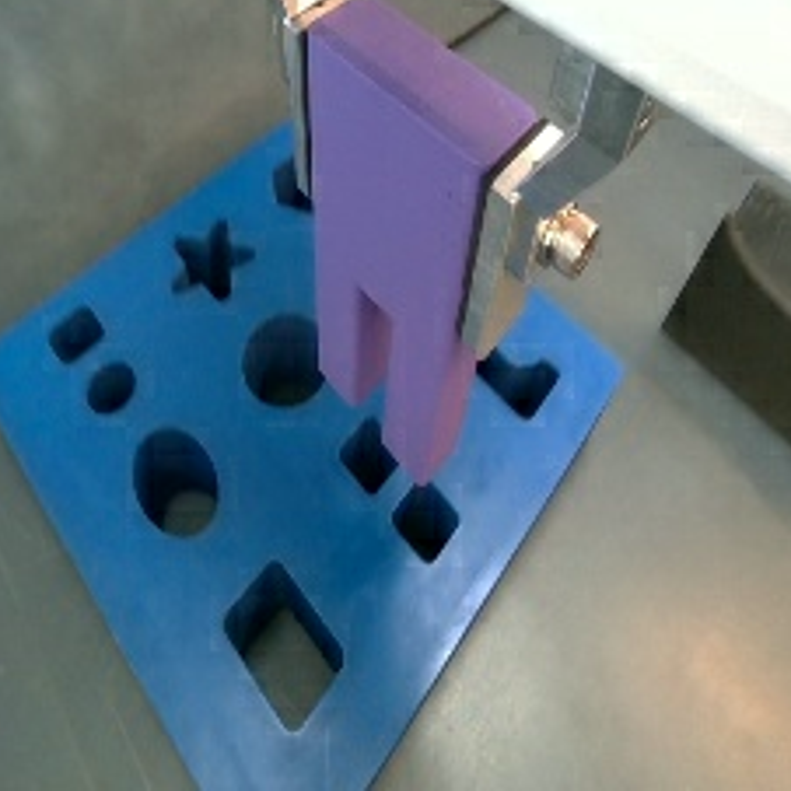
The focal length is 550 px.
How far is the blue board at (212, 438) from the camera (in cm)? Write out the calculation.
Physical size ≈ 24.0 cm
Edges: (24, 318), (478, 609)
Size in pixels = √((478 - 24)² + (609 - 318)²) = 539 px
Depth = focal length × physical size / size in pixels = 550 × 24.0 / 539 = 24.5 cm
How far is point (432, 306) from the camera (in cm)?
14.0
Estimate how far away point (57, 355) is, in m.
0.269
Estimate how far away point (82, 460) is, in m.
0.239
